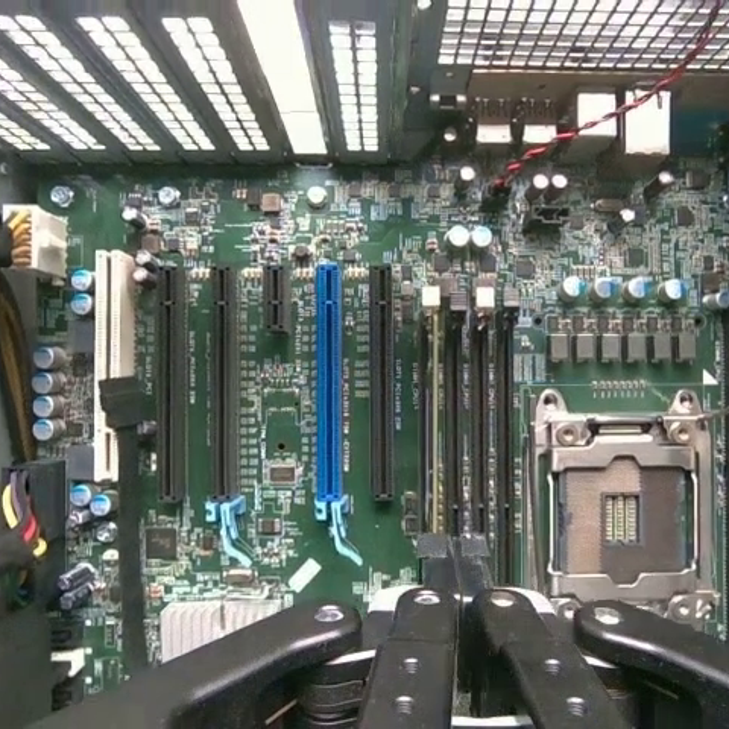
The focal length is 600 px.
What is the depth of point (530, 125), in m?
0.228
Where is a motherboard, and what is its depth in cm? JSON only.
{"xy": [275, 228], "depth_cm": 23.7}
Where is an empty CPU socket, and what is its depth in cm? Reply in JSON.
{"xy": [623, 509], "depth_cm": 24.0}
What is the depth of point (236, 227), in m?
0.237
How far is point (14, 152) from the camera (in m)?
0.222
